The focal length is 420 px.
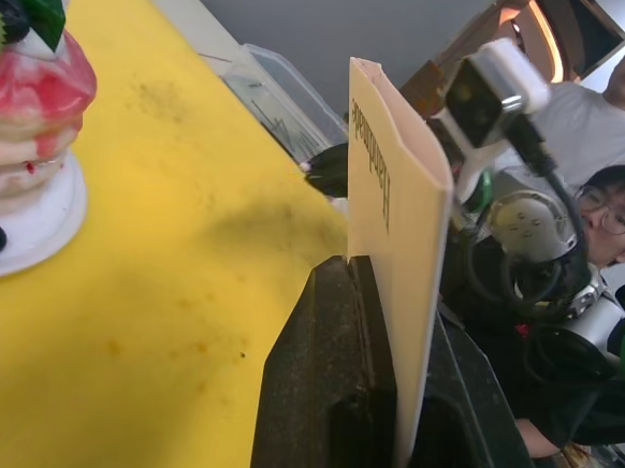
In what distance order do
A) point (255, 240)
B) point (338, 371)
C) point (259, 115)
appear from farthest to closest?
point (259, 115) > point (255, 240) > point (338, 371)

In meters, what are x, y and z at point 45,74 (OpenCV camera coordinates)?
(-0.091, -0.054, 0.145)

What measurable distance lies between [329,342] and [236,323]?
177 mm

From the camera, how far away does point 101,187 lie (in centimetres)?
22.6

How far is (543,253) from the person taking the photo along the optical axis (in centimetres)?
33.5

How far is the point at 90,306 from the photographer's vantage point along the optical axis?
0.179m

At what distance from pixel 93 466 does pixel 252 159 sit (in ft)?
0.909

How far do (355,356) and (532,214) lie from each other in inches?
12.05

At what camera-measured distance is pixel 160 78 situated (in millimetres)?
350

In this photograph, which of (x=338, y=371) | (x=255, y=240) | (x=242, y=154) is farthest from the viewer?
(x=242, y=154)

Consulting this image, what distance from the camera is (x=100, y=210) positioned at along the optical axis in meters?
0.216

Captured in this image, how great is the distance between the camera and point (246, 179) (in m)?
0.345

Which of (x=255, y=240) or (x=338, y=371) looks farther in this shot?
(x=255, y=240)

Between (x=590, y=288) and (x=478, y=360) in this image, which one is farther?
(x=590, y=288)

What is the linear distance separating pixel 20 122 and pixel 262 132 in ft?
1.020

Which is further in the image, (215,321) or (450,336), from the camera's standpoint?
(215,321)

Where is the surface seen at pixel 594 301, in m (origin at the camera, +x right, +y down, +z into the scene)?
(0.239, 0.057, 0.349)

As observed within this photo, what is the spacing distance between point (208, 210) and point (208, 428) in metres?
0.143

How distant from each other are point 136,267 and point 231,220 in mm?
93

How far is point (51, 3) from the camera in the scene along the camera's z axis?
139mm

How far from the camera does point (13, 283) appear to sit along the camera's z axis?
0.164 metres

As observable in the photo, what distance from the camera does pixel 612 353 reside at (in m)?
0.333

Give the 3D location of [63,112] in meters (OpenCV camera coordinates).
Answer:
(-0.088, -0.043, 0.150)
